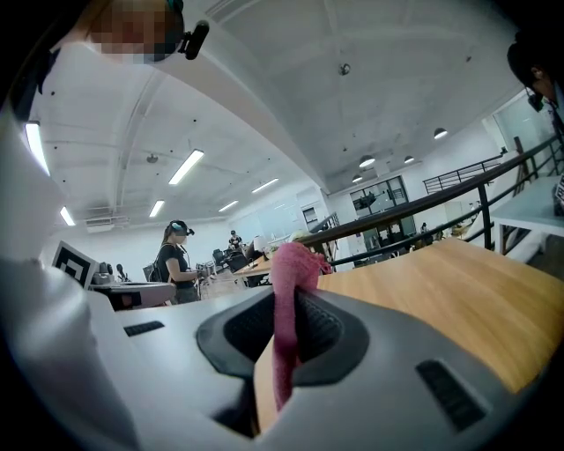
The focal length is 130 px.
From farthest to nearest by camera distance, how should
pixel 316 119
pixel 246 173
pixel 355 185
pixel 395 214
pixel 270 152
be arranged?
1. pixel 355 185
2. pixel 246 173
3. pixel 270 152
4. pixel 316 119
5. pixel 395 214

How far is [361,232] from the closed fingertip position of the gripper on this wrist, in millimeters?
818

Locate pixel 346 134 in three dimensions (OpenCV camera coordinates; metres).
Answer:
(1.825, -2.609, 3.350)

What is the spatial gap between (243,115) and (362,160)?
3559mm

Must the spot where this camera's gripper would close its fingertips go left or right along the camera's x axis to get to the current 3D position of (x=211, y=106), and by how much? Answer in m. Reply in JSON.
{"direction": "left", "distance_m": 1.336}

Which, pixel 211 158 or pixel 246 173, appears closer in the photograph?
pixel 211 158

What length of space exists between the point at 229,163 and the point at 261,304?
4.431 m

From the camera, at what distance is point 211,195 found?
5.118 meters

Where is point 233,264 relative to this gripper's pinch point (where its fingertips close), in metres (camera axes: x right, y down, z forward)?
(-0.914, 0.707, 2.060)

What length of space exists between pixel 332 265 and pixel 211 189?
5.281 metres

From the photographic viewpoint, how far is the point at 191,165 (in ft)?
6.593

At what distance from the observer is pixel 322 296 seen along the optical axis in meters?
0.084

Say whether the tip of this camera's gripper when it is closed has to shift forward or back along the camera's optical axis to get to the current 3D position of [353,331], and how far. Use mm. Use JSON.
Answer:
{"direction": "back", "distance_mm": 62}

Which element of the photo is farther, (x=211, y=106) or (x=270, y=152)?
(x=270, y=152)

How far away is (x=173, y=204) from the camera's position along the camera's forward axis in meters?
4.487

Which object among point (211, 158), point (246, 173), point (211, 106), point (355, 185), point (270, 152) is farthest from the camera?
point (355, 185)

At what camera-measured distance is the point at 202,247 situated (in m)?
5.307

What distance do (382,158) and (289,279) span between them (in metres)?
6.823

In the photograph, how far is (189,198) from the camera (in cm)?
460.2

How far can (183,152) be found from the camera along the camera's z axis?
8.197 ft

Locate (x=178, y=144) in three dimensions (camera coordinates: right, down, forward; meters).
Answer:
(-2.375, -1.694, 2.215)

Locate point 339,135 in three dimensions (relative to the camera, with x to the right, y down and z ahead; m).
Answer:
(1.583, -2.532, 3.338)

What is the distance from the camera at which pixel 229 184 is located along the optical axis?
16.137 ft

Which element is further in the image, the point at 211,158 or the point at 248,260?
the point at 211,158

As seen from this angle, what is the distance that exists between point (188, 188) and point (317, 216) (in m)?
4.933

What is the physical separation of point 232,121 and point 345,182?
4.997m

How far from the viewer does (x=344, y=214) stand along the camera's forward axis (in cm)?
564.6
